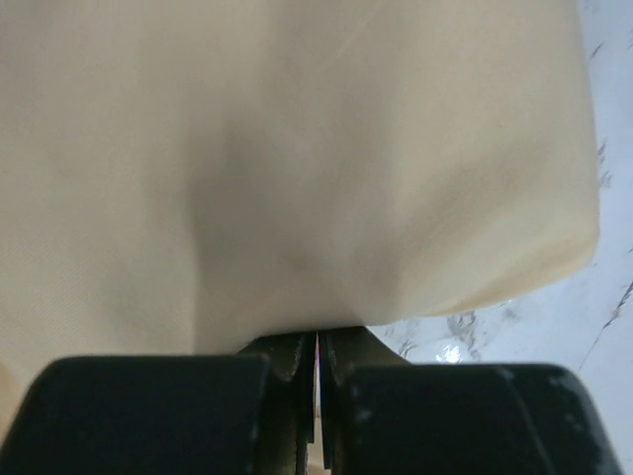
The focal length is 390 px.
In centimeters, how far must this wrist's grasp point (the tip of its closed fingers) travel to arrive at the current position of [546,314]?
10.5

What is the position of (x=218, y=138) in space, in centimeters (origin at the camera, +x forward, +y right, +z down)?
(12.1, -3.2, -3.1)

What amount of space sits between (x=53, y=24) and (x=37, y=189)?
0.049 m

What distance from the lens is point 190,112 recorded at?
11.8cm

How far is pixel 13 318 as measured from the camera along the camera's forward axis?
0.434 ft

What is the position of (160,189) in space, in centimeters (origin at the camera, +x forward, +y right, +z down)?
(12.6, -5.3, -1.6)

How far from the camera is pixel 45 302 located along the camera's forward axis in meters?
0.129

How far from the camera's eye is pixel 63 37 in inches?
4.13

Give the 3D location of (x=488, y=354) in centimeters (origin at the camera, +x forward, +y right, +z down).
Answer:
(18.0, 7.7, 5.4)

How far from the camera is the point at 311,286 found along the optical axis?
12.6 cm

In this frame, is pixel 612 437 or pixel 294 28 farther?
pixel 612 437

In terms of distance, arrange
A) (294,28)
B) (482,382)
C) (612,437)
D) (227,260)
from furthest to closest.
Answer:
(612,437), (227,260), (294,28), (482,382)

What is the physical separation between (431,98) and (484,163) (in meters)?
0.025

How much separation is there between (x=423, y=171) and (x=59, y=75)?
110 mm

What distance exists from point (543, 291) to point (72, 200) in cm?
18.3

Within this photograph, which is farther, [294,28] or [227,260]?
[227,260]

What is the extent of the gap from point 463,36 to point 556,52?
0.028m

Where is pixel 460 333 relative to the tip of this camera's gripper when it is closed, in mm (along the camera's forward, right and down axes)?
(22, 63, 24)

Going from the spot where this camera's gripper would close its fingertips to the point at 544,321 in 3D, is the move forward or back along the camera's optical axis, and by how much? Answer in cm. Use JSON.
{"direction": "forward", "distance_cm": 2.4}

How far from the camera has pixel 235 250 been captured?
13.0cm

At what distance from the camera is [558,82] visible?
4.40 inches

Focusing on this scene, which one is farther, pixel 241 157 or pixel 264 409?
pixel 241 157

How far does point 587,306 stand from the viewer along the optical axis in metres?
0.172

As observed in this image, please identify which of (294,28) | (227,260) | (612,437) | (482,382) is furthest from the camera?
(612,437)

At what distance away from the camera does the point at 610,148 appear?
135mm

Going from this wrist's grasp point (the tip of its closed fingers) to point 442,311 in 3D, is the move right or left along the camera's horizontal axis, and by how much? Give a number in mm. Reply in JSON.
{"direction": "right", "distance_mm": 47}

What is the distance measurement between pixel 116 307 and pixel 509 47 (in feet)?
0.483
